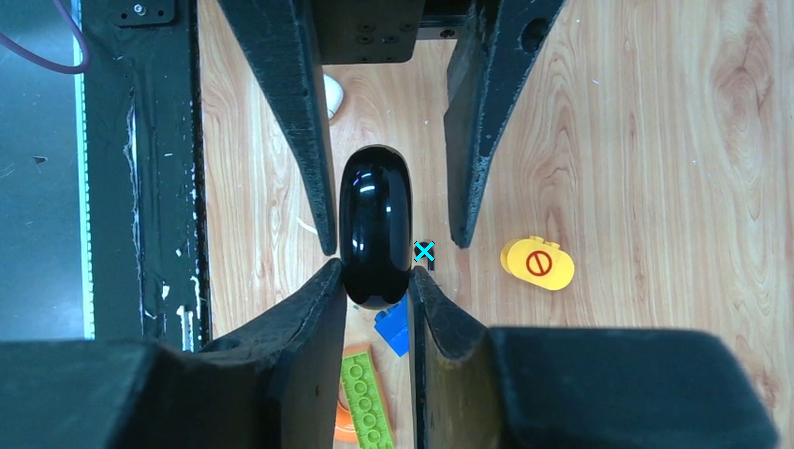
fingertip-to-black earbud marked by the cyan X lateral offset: right 3.6 centimetres
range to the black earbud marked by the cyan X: 40.5 centimetres
